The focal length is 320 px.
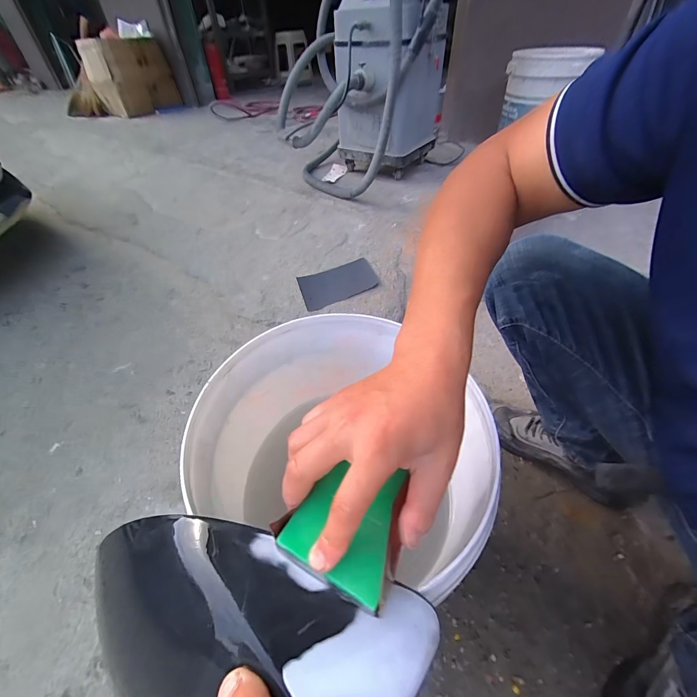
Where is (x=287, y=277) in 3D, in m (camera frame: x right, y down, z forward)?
(-0.203, -0.234, 1.049)

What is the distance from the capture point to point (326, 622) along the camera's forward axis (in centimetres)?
19.1

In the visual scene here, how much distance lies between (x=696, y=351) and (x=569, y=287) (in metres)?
0.185

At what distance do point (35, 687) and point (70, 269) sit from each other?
1158mm

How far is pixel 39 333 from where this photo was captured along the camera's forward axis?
904mm

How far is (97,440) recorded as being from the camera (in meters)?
0.677

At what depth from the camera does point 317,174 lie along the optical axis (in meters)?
1.470

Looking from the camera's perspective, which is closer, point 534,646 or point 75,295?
point 534,646

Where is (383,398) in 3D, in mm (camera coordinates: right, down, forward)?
(23, 33, 209)

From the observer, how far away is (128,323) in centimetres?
95.1

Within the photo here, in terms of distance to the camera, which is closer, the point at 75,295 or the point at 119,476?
the point at 119,476

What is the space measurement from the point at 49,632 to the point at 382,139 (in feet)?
4.226

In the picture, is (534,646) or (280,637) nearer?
(280,637)

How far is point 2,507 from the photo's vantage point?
0.580 m

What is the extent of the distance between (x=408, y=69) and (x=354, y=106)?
0.262 metres

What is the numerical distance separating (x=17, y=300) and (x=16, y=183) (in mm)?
363

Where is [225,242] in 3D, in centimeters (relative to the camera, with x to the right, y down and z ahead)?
(-46.4, -39.7, 119.3)

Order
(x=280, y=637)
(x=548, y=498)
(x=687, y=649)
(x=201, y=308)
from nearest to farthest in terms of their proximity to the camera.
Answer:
(x=280, y=637), (x=687, y=649), (x=548, y=498), (x=201, y=308)

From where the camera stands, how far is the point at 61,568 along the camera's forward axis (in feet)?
1.669

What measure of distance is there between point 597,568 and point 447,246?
56.7cm

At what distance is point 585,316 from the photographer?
37.4 cm

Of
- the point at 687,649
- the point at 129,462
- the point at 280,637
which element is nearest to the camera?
the point at 280,637

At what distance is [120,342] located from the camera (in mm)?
884
